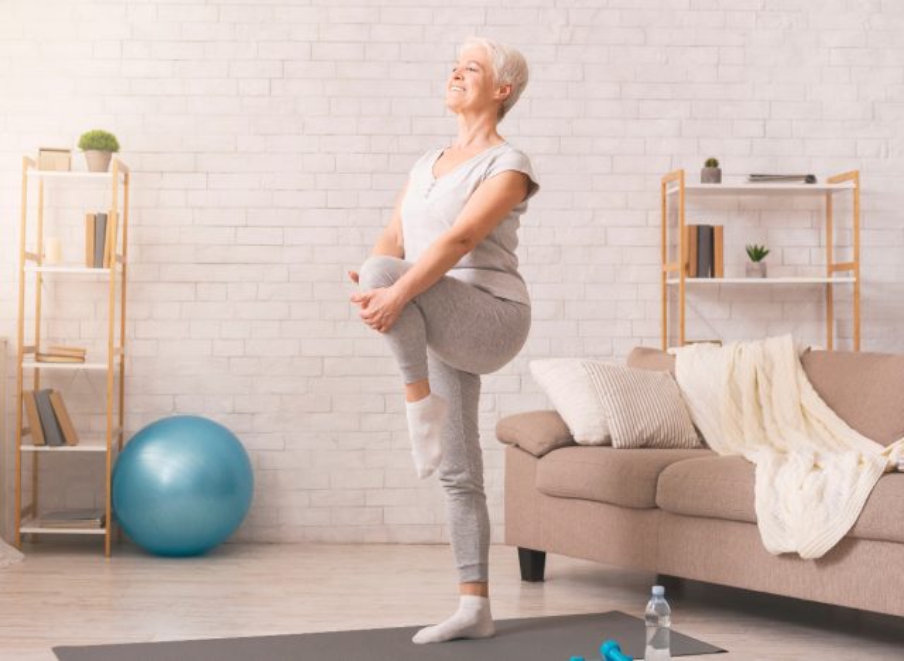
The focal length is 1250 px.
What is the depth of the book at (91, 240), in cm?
500.8
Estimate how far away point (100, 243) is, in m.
5.01
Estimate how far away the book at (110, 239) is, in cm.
502.0
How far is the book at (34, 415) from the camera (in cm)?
493.8
